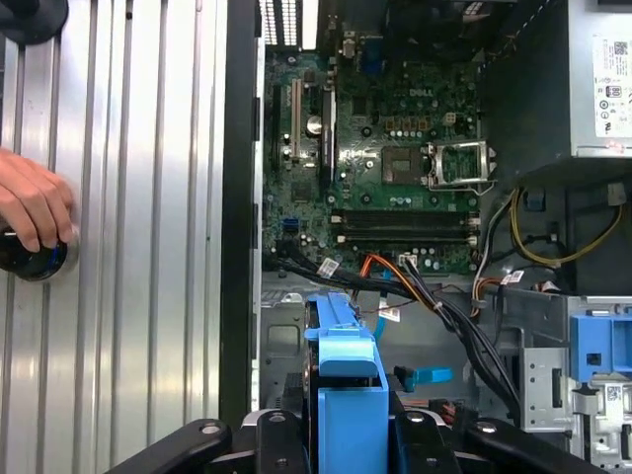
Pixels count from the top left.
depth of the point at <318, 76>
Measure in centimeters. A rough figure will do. 43
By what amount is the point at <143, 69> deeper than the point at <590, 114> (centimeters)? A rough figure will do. 15
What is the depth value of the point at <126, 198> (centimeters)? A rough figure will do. 44
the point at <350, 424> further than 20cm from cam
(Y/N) N.
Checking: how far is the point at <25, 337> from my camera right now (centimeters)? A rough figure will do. 43
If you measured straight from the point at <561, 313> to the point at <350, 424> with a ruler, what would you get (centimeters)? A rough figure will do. 25
